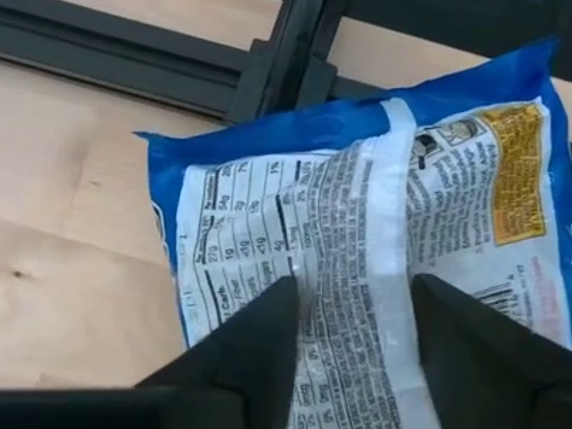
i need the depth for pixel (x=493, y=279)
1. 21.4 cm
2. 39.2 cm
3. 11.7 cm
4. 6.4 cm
3

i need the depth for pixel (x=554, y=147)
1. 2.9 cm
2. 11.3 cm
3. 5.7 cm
2

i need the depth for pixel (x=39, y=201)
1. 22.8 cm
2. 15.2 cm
2

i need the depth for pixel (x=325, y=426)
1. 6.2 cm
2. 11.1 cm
2

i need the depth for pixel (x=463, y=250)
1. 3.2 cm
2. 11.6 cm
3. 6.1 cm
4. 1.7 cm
2

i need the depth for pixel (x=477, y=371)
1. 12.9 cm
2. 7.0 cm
2

